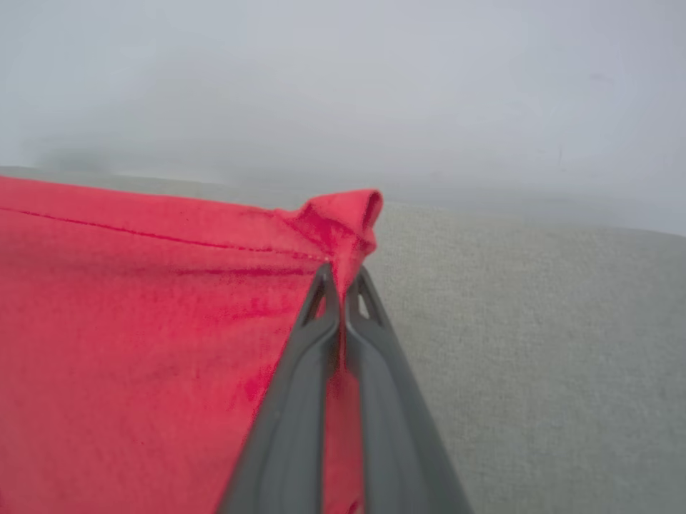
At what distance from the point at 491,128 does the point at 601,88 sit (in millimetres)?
116

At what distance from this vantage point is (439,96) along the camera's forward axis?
16.31 inches

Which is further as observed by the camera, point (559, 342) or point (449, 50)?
point (449, 50)

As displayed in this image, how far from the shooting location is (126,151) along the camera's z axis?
0.614m

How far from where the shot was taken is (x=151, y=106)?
1.695 ft

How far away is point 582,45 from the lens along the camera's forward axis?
13.37 inches

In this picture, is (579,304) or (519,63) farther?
(519,63)

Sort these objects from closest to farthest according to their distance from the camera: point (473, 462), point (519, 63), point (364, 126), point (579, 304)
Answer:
point (473, 462), point (579, 304), point (519, 63), point (364, 126)

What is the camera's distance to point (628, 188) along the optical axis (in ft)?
1.504

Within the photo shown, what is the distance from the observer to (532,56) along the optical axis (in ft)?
1.174

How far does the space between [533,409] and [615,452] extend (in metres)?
0.052

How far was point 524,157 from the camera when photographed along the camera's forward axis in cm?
45.5

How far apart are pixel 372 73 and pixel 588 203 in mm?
345

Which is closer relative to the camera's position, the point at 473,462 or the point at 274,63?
the point at 473,462

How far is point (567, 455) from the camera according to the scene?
212 mm

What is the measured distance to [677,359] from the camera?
0.243m

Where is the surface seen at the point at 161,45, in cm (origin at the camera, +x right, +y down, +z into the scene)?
(-23.3, -27.3, 43.2)

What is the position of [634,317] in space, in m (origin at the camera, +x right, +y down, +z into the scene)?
(0.223, 0.046, 0.262)

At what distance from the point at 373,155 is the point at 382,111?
0.231ft

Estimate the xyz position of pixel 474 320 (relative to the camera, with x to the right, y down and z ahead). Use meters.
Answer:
(0.098, 0.047, 0.263)

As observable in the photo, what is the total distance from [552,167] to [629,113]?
0.321 feet

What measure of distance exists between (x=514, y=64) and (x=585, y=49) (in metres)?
0.067

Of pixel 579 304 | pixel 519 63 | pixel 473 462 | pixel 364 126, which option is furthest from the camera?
pixel 364 126
